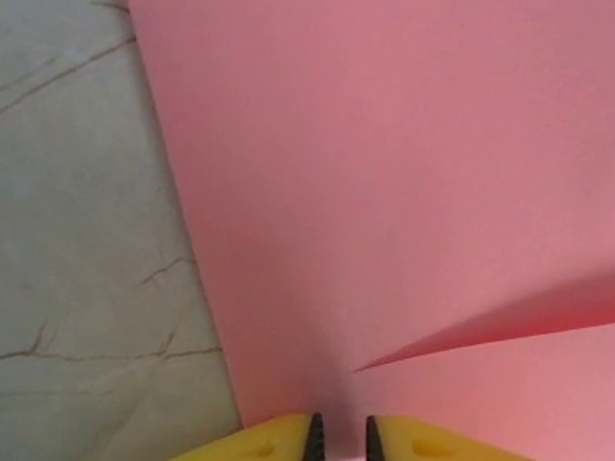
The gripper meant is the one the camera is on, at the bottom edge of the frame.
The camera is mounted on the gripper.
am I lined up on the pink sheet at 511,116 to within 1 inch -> no
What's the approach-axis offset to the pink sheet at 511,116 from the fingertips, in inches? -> Close to 0.8 inches.
